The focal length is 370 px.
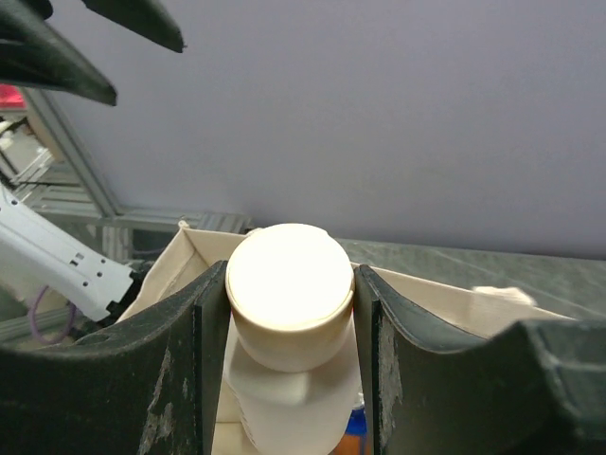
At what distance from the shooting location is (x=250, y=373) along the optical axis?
13.8 centimetres

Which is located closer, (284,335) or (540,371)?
(540,371)

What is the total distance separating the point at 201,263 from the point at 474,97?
414mm

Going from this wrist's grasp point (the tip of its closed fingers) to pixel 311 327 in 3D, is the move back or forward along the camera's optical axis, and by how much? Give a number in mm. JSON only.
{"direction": "back", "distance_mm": 32}

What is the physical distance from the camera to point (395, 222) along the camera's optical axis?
68.6cm

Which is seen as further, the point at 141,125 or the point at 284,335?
the point at 141,125

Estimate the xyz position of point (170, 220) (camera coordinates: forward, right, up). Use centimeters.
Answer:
(76.4, -28.6, 0.9)

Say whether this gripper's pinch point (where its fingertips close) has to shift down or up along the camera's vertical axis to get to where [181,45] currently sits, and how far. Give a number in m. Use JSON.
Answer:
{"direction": "up", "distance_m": 0.113}

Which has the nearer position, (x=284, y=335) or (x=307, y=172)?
(x=284, y=335)

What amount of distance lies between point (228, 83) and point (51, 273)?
342 mm

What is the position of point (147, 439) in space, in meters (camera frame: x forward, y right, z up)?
(0.074, -0.033, -0.043)

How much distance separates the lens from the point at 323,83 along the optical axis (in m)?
0.53

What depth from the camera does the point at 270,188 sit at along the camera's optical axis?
0.69 metres

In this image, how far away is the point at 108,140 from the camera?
0.68 m

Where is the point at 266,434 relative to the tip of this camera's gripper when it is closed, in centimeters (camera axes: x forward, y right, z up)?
(1.1, -1.6, -7.4)

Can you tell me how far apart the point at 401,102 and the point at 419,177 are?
13.6cm

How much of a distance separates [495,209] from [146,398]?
25.76 inches

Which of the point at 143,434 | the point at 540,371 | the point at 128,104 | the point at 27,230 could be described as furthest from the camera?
the point at 128,104

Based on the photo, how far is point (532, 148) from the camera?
53.6 cm

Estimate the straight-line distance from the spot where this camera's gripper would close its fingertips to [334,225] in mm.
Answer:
575

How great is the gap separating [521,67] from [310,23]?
272 mm

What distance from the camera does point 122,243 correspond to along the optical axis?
814 millimetres

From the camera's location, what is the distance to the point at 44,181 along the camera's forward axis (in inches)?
35.80

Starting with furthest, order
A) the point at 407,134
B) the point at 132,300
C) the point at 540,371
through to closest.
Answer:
the point at 407,134 → the point at 132,300 → the point at 540,371

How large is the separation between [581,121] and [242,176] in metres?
0.52

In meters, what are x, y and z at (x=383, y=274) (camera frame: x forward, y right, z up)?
(0.278, 0.054, -0.037)

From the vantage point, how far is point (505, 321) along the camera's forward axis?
0.24 meters
